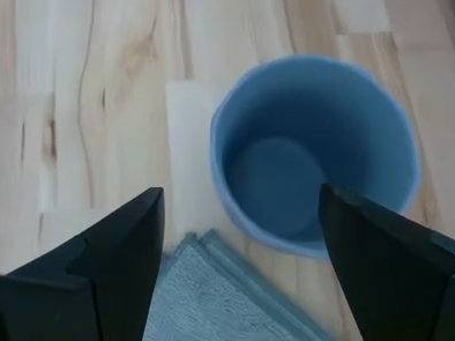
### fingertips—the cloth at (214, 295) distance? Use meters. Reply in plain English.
The cloth lies roughly 0.135 m from the fingertips.

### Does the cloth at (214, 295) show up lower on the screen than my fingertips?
Yes.

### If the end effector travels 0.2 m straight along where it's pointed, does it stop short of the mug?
No

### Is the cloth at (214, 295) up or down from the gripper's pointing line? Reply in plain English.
To aim directly at the cloth at (214, 295), the end effector must shift, in its own frame, down.

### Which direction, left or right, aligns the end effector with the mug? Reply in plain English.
With respect to the fingers, the mug is located on the right.

